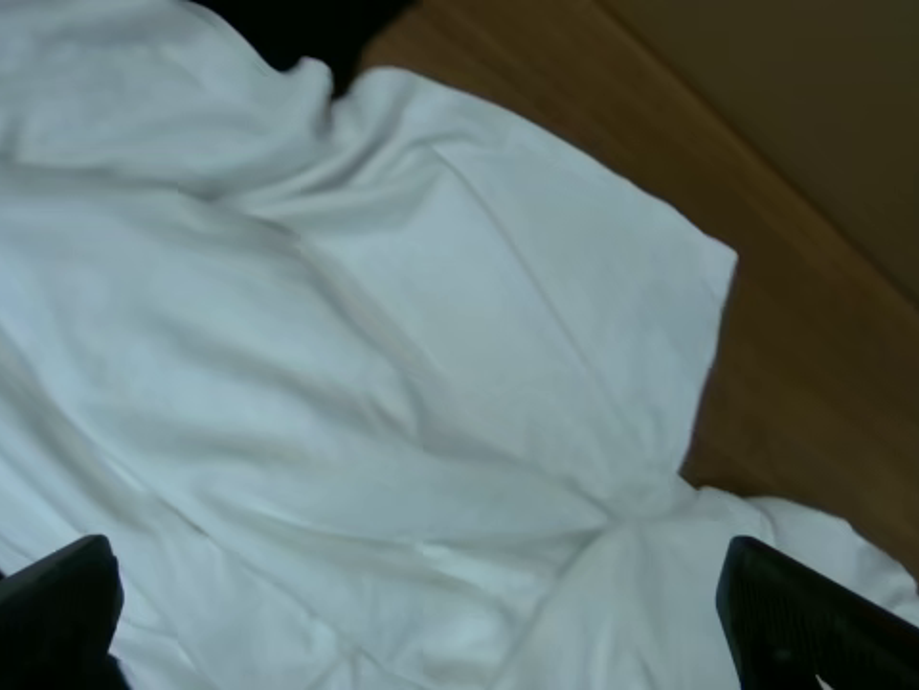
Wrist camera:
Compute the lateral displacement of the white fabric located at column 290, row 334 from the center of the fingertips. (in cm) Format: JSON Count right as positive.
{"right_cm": -5.6}
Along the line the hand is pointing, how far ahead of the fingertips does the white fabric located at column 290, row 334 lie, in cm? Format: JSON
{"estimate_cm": 16.5}
